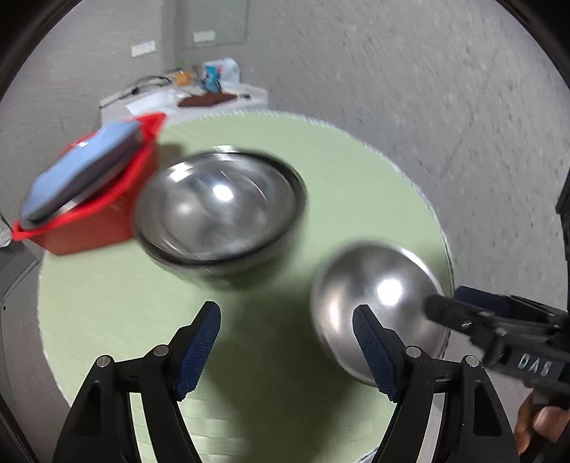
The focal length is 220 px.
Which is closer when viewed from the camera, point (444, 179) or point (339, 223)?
point (339, 223)

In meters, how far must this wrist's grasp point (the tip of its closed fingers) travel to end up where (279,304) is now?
0.095

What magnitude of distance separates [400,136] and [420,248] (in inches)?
14.00

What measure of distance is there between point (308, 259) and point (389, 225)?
0.126 metres

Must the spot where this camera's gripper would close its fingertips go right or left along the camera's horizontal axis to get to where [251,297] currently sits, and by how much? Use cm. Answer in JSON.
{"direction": "left", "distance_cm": 3.5}

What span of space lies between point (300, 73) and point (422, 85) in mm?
391

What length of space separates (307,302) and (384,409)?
14.4cm

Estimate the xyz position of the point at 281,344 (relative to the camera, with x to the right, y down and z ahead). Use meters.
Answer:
(-0.004, 0.094, 0.199)

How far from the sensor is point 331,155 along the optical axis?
0.356m

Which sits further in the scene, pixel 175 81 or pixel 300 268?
pixel 175 81

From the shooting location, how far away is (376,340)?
0.081 m

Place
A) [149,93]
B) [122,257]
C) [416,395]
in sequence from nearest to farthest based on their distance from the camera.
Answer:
[416,395] < [122,257] < [149,93]

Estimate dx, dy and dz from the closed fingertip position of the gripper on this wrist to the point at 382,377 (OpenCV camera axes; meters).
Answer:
(0.037, 0.016, -0.061)

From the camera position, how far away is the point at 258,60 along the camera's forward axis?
0.623m

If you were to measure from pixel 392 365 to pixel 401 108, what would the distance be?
0.569 meters

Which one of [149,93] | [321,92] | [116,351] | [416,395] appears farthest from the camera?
[149,93]

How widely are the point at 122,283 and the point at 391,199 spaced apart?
1.282ft

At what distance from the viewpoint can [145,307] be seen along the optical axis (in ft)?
0.664

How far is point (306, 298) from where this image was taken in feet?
0.750

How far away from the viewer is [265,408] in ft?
0.530

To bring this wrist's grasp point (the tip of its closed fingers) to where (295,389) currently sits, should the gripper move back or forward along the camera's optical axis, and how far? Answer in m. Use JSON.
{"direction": "forward", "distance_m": 0.045}

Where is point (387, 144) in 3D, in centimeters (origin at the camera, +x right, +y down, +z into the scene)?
(26.9, -27.0, 50.5)

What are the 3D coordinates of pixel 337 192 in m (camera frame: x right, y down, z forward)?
(0.075, -0.078, 0.312)

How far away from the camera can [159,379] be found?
0.053m

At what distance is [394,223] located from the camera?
287mm

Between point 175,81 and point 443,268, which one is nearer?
point 443,268

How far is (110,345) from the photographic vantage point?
17.0 cm
